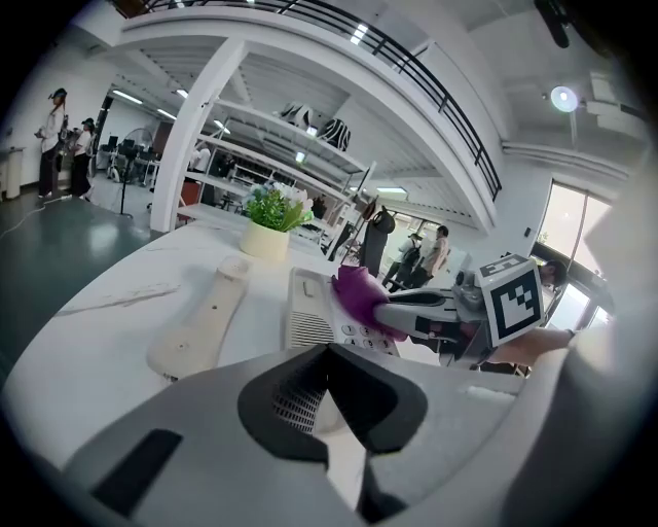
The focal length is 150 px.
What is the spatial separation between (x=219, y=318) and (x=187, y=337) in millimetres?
49

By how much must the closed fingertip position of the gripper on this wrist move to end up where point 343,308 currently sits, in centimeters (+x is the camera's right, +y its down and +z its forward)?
(1.7, 0.8, 10.7)

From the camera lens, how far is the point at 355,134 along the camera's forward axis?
244.5cm

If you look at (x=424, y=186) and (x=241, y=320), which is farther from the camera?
(x=424, y=186)

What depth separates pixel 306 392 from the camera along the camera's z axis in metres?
0.08

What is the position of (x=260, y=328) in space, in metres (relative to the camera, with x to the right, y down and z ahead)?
(-0.087, 0.085, 0.190)

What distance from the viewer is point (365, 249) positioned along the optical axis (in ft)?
3.38

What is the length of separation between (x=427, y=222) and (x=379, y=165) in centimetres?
212.9

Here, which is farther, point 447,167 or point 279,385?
point 447,167

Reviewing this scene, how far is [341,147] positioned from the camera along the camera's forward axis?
1.50m

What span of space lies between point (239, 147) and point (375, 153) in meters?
2.81

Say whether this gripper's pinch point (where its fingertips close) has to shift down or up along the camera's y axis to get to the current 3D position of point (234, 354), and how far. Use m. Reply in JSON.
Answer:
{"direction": "down", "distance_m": 0.044}

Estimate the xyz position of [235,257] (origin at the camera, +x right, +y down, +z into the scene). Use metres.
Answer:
(-0.147, -0.012, 0.233)

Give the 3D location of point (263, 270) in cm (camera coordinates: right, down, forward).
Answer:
(-13.7, 1.1, 32.7)

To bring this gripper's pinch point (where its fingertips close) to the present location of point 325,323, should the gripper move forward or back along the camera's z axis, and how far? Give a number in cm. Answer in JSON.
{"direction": "forward", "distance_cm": 7.0}

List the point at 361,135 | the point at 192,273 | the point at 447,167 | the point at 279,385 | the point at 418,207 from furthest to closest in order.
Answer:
1. the point at 418,207
2. the point at 361,135
3. the point at 447,167
4. the point at 192,273
5. the point at 279,385

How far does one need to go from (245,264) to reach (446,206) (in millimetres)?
4622

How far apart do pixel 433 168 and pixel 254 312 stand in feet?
11.18

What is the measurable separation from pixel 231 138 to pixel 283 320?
281.69 inches

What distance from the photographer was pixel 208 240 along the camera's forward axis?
0.32 m

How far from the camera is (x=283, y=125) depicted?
47.66 inches

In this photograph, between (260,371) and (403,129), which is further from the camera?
(403,129)

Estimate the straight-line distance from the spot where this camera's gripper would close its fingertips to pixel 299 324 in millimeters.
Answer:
66

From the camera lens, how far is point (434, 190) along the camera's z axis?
2.93 meters

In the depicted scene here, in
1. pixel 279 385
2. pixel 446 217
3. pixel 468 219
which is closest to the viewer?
pixel 279 385

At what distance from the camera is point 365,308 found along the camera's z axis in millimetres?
205

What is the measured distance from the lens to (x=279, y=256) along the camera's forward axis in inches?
15.69
